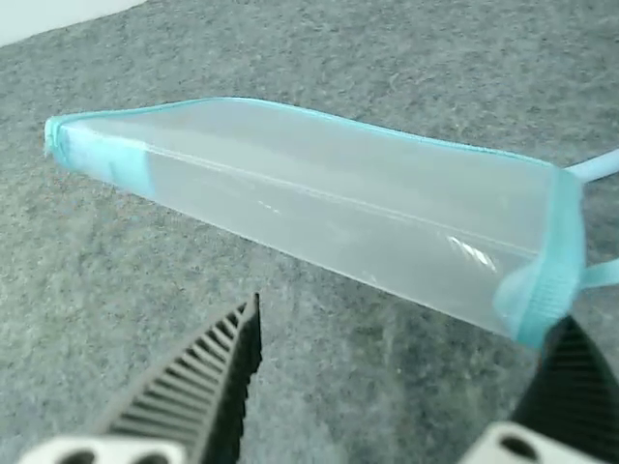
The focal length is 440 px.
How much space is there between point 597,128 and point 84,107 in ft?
1.091

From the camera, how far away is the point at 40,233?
272 millimetres

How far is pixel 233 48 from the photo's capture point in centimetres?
32.5

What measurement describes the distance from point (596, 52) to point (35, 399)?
0.362 metres

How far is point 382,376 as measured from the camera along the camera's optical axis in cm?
19.4

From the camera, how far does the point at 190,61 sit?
12.89 inches

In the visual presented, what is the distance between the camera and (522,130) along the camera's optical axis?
0.239 meters

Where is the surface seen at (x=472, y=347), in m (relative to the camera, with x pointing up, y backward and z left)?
(-0.050, -0.193, -0.073)

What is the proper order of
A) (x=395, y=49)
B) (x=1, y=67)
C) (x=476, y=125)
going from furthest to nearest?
(x=1, y=67), (x=395, y=49), (x=476, y=125)

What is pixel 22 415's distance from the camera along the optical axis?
0.714 ft

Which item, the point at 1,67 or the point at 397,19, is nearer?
the point at 397,19

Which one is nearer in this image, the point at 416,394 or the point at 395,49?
the point at 416,394

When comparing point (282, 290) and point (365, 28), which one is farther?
point (365, 28)

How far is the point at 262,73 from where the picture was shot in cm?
30.5

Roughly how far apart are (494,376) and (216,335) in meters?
0.135

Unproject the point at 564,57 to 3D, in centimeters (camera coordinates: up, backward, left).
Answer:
(10.5, -25.8, -15.2)

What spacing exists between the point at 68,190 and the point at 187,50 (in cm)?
13.8

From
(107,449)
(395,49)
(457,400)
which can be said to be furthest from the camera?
(395,49)

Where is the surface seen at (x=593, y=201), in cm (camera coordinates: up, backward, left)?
(1.6, -21.3, -13.9)

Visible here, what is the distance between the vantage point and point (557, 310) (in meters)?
0.111

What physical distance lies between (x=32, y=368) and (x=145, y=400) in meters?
0.187

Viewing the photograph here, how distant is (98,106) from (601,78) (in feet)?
1.075

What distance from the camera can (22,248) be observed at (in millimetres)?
268
